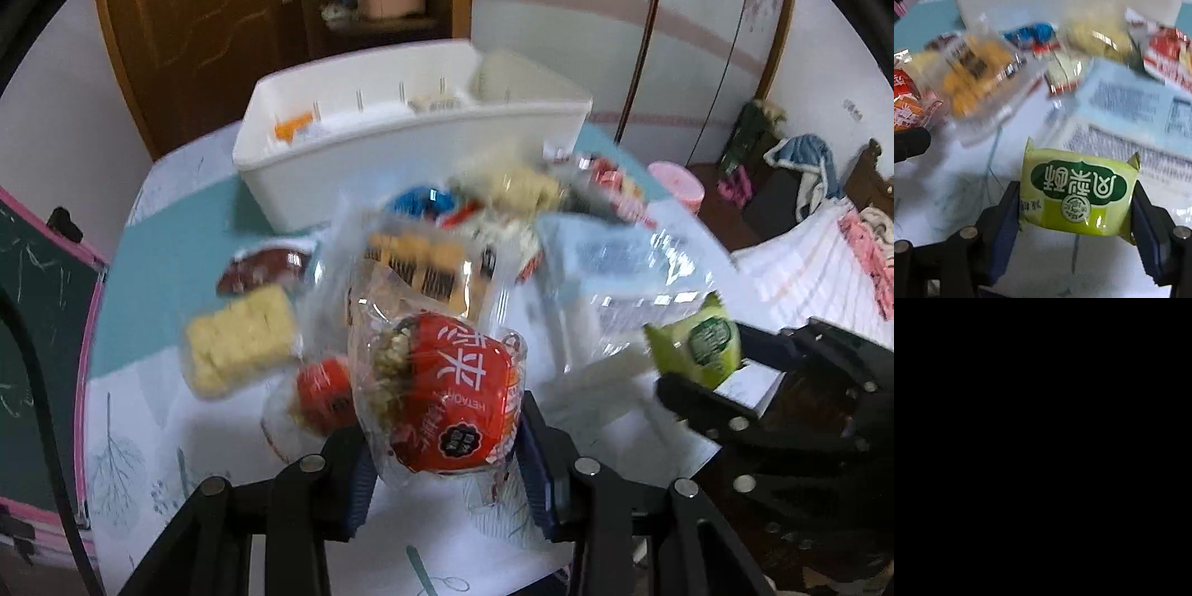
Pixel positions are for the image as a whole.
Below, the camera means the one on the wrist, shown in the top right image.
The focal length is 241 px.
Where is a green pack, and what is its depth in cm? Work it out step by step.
Pixel: (1080, 193)
Opposite edges: (1020, 182), (1132, 198)
Apparent span = sqrt((1132 - 1020)^2 + (198 - 182)^2) = 113 px
Actual span: about 5.1 cm
Depth = focal length * actual span / apparent span = 241 * 5.1 / 113 = 10.9 cm
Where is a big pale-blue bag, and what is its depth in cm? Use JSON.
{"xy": [1146, 120], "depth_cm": 18.5}
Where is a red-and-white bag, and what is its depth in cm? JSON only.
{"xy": [1178, 60], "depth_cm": 20.7}
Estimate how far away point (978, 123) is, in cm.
19.5
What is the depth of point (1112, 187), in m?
0.10
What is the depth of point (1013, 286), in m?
0.14
